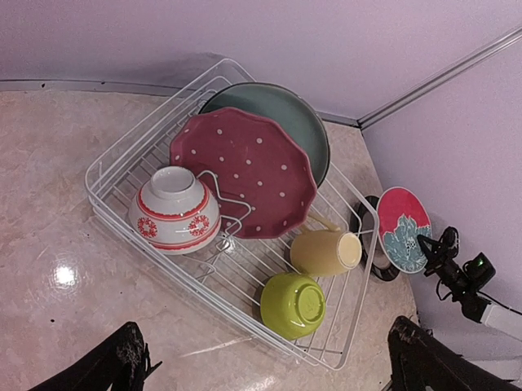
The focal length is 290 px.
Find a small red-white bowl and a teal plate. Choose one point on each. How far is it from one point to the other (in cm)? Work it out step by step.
Small red-white bowl: pixel (174, 209), depth ≈ 28.5 cm
Teal plate: pixel (271, 101), depth ≈ 34.0 cm
Difference in the image plane ≈ 16.4 cm
Depth difference = 34.0 - 28.5 = 5.5 cm
Distance = √(difference in the image plane² + depth difference²) = √(16.4² + 5.5²) = 17.3 cm
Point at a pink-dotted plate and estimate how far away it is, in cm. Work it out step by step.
Location: (263, 171)
Opposite edges: (198, 114), (298, 224)
Span in the image = √((298 - 198)² + (224 - 114)²) = 149 px
Real span ≈ 18.7 cm
Distance = focal length · real span / span in the image = 290 · 18.7 / 149 = 36.4 cm
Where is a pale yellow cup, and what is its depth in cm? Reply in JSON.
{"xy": [330, 252], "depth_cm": 41.6}
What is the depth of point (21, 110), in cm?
29.7
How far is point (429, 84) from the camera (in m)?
0.71
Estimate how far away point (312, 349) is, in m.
0.47
